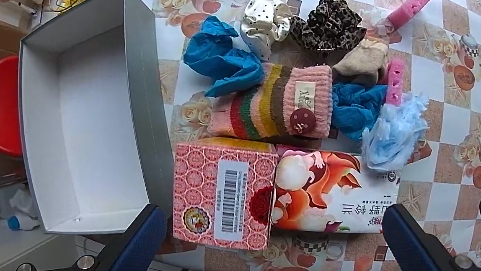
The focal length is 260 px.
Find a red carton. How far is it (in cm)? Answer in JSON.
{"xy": [223, 193], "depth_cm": 18.3}
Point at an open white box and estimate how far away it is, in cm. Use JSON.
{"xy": [83, 124], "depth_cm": 32.2}
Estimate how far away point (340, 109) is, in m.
0.281
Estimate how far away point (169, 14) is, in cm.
32.5
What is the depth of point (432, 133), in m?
0.338
